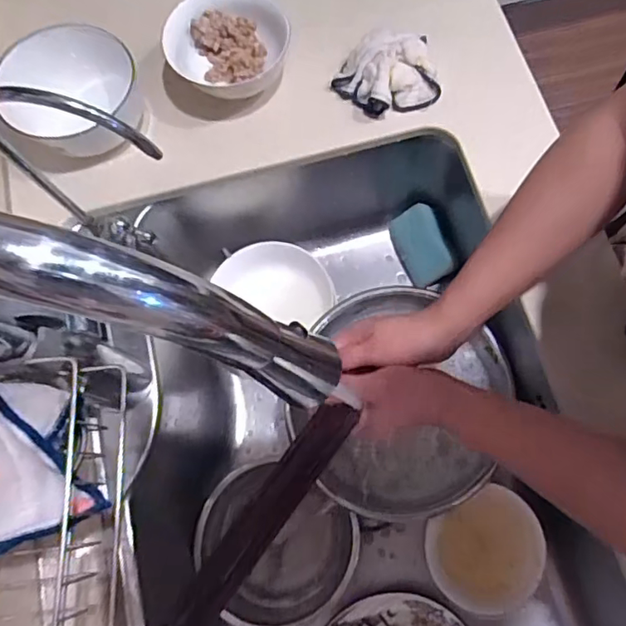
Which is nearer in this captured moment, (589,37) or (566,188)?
(566,188)

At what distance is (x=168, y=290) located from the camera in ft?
0.70

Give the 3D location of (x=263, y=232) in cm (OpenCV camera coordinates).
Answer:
(-5.9, -10.7, 72.7)

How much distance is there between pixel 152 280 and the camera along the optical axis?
20.9 cm

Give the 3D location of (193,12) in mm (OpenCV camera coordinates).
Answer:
(-120, -315, 582)

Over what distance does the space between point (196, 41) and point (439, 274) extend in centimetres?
38.5

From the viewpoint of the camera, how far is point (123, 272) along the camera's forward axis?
204 millimetres

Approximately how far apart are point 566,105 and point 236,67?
628 millimetres

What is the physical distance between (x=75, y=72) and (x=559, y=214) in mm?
506

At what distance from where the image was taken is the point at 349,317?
637mm

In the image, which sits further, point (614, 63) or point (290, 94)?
point (614, 63)

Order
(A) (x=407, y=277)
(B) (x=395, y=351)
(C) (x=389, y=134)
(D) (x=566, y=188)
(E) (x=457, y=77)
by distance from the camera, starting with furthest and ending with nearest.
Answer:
(A) (x=407, y=277), (E) (x=457, y=77), (C) (x=389, y=134), (B) (x=395, y=351), (D) (x=566, y=188)

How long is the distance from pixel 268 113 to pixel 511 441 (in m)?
0.43

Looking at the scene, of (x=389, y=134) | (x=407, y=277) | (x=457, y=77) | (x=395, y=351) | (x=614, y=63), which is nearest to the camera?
(x=395, y=351)

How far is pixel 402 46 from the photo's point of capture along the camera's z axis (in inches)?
21.84

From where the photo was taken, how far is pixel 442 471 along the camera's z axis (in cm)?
62.5

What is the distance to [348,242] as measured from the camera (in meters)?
0.75

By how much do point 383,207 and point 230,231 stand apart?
198 millimetres

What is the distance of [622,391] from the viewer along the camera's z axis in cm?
46.8

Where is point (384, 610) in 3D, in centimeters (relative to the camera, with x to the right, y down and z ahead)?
(8.4, 32.7, 61.9)

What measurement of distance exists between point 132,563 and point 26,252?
395 mm

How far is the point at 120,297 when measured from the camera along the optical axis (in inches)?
8.02

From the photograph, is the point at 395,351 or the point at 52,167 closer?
the point at 395,351
